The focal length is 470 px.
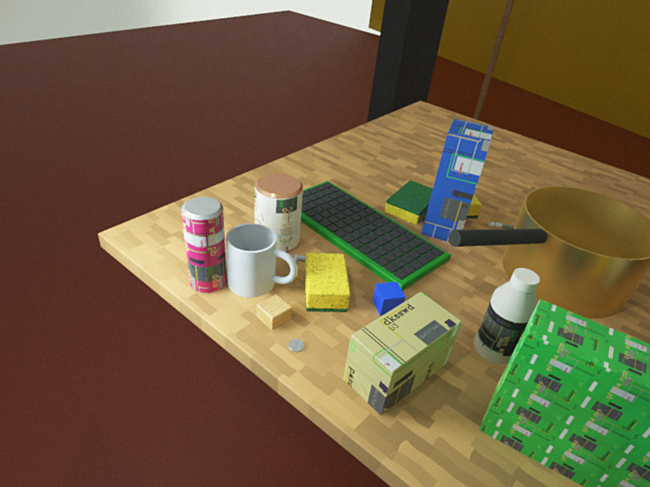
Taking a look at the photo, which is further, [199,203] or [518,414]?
[199,203]

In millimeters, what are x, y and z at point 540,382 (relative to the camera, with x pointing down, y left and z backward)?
(135, -209, -455)

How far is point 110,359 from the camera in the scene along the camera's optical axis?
1.485m

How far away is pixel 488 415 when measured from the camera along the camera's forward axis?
51.2 cm

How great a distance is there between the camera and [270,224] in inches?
28.45

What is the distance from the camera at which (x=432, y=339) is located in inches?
20.85

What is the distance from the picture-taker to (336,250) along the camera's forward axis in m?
0.780

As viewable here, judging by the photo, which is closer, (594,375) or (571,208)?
(594,375)

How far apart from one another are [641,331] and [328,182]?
57.8 cm

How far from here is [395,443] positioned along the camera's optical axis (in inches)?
20.06

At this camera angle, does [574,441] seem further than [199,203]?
No

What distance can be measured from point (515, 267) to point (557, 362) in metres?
0.327

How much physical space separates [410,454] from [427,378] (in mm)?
108

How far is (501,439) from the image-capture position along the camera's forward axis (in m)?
0.519

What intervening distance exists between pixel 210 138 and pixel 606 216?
2.428 meters

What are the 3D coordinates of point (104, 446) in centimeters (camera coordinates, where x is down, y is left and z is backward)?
(54.5, 59.2, -125.9)

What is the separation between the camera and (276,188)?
27.83 inches

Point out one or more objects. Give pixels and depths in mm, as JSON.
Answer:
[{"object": "box", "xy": [456, 178], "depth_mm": 759}, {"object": "pot", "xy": [566, 263], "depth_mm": 662}, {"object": "can", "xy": [280, 207], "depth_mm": 704}, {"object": "block", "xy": [387, 297], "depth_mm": 650}]
